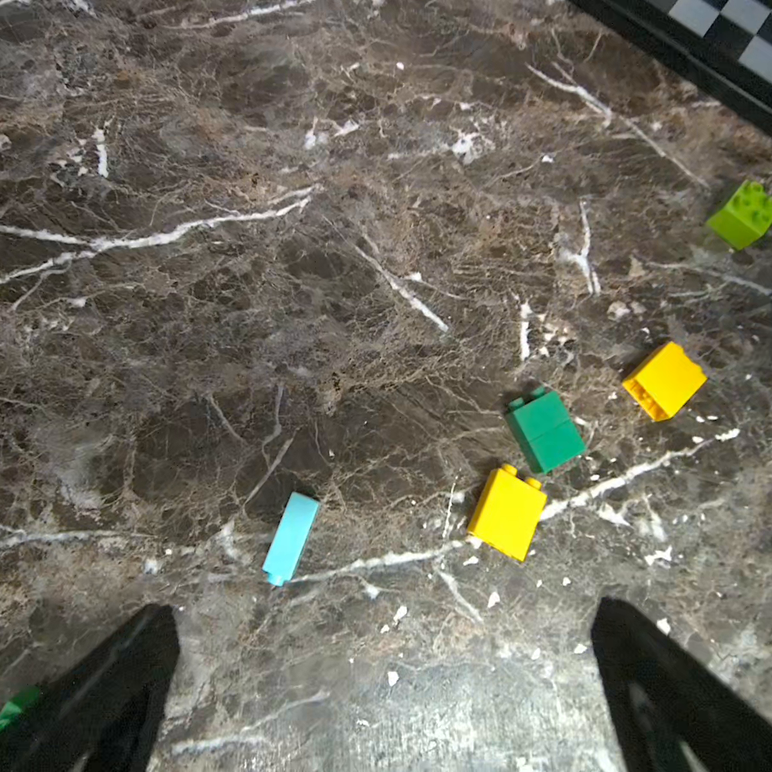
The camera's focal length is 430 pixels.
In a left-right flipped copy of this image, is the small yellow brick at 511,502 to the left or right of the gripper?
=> Left.
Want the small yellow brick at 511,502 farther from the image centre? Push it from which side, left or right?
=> Left.
